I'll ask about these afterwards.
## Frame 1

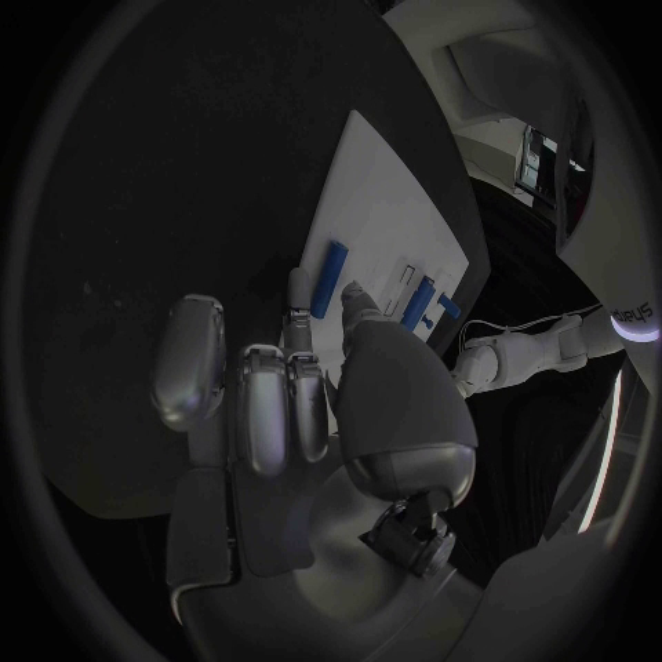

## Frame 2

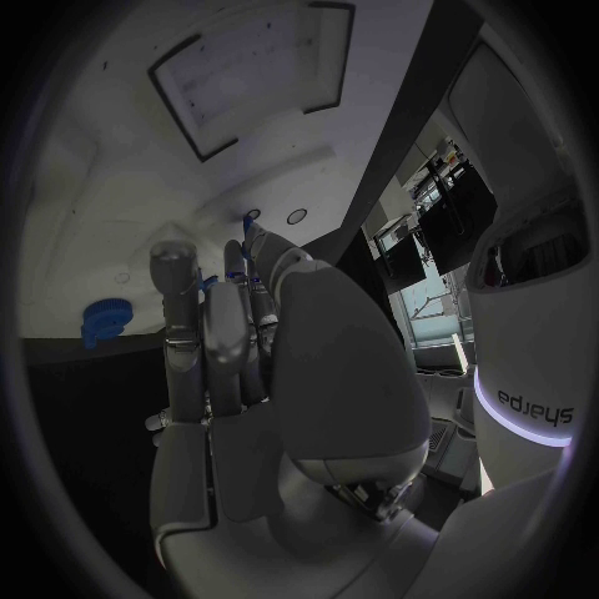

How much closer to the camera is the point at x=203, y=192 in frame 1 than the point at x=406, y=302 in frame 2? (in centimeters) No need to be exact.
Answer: 328 cm
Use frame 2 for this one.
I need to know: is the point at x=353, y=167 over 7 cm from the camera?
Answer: yep
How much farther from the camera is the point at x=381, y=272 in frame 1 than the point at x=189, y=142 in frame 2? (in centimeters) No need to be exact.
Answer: 14 cm
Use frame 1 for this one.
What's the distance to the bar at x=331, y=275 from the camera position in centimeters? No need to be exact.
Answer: 14 cm
